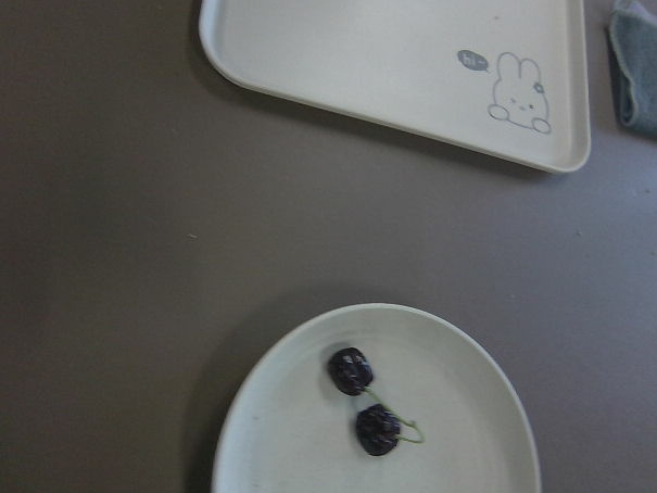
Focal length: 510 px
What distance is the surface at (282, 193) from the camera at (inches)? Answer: 12.6 in
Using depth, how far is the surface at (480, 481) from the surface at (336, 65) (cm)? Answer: 29.0 cm
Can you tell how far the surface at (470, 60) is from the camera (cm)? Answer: 39.3 cm
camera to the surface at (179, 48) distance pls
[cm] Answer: 31.4 cm
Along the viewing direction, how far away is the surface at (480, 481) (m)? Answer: 0.319 m
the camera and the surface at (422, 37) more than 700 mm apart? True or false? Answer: False
